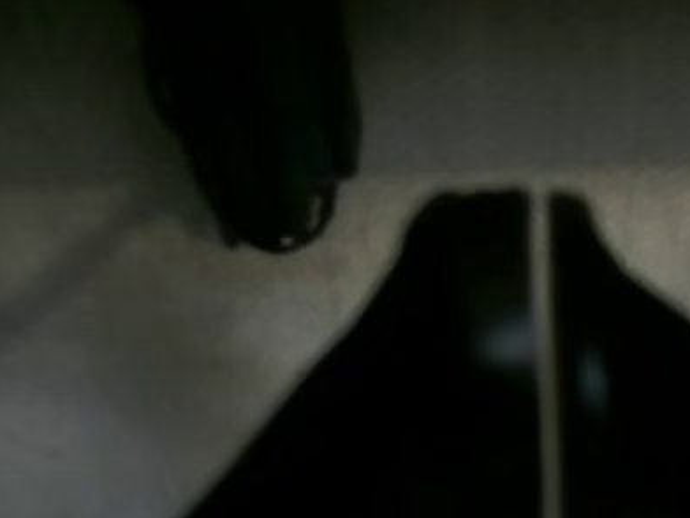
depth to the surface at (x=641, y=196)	24.9 in.
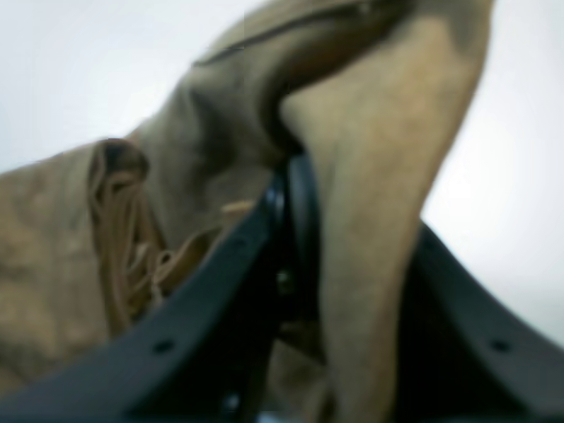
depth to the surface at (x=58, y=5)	11.5 in.
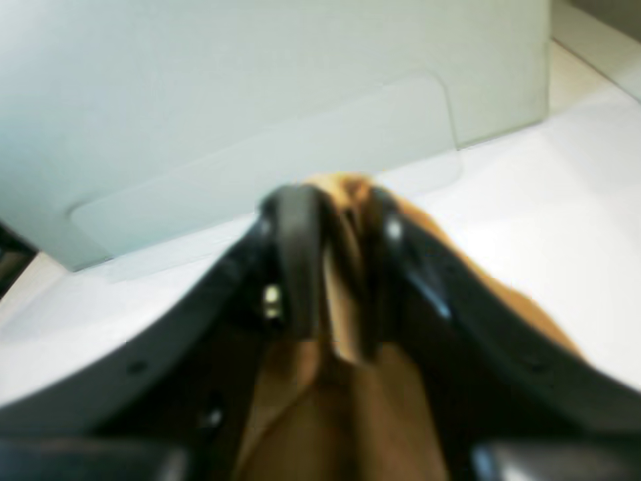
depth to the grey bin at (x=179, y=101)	16.4 in.
